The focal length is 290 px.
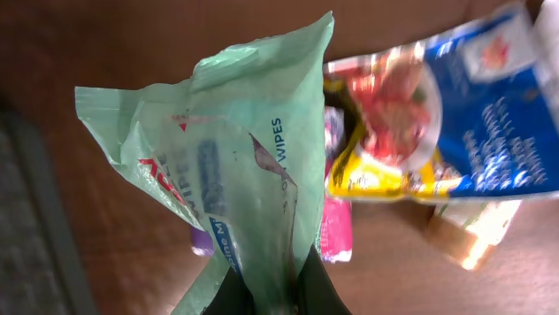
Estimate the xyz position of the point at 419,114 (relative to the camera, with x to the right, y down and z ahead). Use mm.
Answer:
(107, -33, 218)

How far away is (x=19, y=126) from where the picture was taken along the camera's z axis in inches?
11.39

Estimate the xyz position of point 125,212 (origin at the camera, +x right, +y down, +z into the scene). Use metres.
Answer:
(-0.167, 0.060, 0.310)

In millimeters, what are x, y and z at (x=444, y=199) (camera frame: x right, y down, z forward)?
(119, 30, 205)

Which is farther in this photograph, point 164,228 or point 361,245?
point 164,228

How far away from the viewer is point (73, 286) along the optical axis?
306mm

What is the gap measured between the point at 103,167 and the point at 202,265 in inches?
5.88

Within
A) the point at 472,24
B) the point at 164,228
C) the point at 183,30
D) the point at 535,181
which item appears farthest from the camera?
the point at 164,228

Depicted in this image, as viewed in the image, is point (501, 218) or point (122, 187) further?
point (122, 187)

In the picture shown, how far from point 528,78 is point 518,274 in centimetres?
17.5

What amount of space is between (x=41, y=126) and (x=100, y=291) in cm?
19.7

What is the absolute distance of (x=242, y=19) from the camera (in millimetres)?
261

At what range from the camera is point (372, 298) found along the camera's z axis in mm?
278

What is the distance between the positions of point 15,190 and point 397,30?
0.374 metres

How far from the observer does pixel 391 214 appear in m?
0.263

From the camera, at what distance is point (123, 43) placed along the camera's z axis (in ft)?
0.928

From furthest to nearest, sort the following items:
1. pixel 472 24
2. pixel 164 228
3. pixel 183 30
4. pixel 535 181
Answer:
1. pixel 164 228
2. pixel 183 30
3. pixel 472 24
4. pixel 535 181

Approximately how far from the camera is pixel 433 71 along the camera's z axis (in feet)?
0.728

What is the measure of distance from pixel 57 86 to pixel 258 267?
342mm

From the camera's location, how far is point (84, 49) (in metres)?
0.290

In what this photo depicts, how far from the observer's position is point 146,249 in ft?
1.023

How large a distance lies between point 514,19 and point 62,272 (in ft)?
1.502

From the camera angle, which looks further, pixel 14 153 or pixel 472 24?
pixel 14 153
